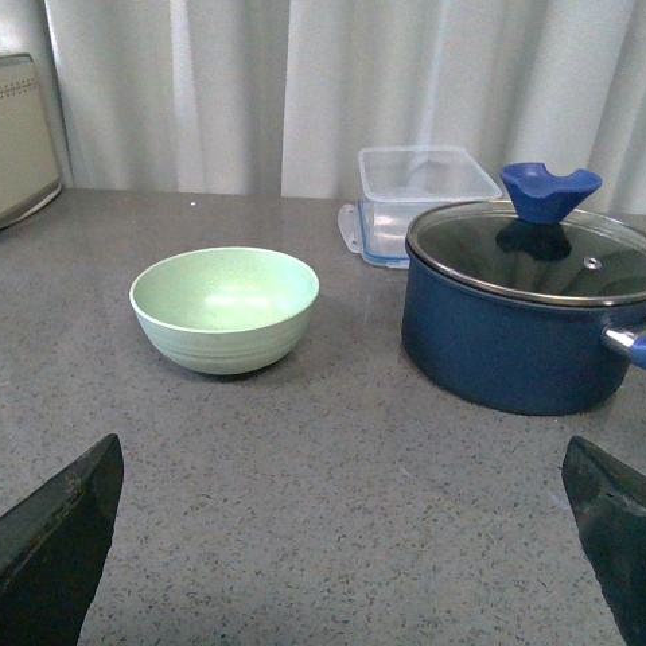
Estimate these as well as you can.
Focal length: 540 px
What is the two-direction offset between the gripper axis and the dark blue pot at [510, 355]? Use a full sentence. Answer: The gripper should go 12.6 cm to the right and 10.6 cm down.
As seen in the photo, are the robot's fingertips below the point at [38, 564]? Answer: No.
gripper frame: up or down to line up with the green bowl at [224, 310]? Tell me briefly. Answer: You'd move down.
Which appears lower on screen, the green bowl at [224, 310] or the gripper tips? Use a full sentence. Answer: In the photo, the gripper tips appear lower than the green bowl at [224, 310].
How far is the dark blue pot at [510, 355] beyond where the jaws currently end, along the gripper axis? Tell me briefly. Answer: Approximately 19.6 cm.
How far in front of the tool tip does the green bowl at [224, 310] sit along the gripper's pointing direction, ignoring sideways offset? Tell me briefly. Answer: 31.0 cm along the approach axis.
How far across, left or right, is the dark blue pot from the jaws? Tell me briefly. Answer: 12.6 cm to the right.
